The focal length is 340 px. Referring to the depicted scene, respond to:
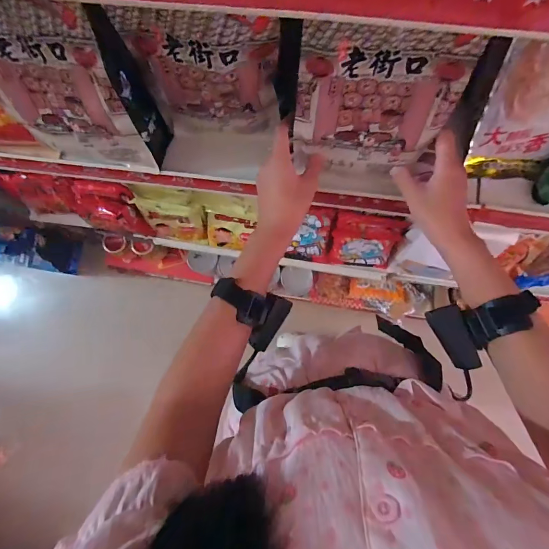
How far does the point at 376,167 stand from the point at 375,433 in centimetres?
33.1

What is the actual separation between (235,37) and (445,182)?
27.6 centimetres

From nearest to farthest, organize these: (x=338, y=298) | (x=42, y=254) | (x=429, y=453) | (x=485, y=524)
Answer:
(x=485, y=524) < (x=429, y=453) < (x=338, y=298) < (x=42, y=254)

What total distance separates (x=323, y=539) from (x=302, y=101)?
14.80 inches

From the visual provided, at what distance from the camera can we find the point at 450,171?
391mm

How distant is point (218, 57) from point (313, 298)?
958 millimetres

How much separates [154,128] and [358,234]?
428 millimetres

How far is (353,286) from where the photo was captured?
1.145m

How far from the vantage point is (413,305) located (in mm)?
1158

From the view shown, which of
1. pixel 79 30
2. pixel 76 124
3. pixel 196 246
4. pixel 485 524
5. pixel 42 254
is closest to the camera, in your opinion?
pixel 485 524

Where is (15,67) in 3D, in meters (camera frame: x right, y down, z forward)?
(-0.286, -0.229, 0.367)

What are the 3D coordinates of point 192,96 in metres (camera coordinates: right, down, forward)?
(-0.099, -0.215, 0.404)

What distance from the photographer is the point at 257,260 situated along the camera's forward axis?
380 millimetres

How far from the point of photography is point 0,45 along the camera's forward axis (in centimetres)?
35.0

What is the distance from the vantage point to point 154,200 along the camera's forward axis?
0.703m

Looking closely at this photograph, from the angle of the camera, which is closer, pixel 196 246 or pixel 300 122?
pixel 300 122

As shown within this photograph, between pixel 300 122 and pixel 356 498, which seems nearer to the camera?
pixel 356 498

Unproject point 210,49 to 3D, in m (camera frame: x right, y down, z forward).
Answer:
(-0.064, -0.227, 0.335)

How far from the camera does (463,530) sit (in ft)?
0.577

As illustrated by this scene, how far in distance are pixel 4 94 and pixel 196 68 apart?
236mm

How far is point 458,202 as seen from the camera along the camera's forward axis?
1.301 ft

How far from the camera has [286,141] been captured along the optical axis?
397mm

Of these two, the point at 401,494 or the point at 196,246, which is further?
the point at 196,246
